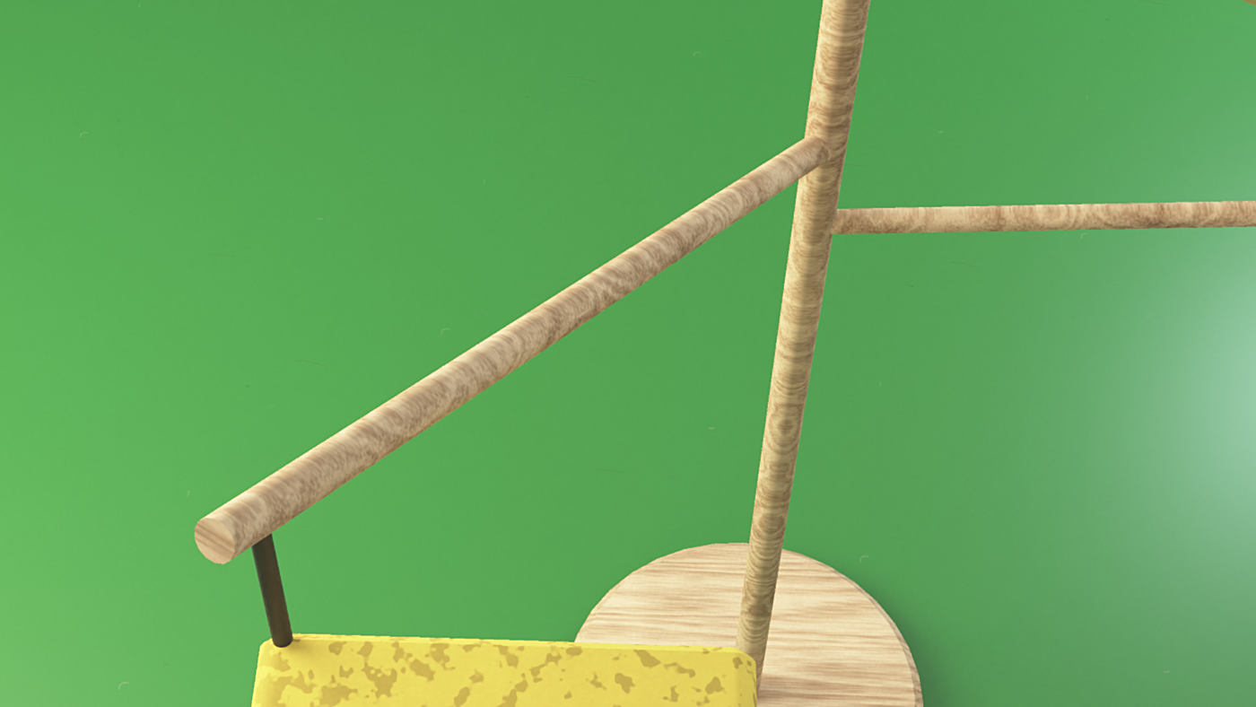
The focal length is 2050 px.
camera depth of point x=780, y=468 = 21.0 inches
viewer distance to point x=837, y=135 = 17.1 inches
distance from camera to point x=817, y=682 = 25.2 inches
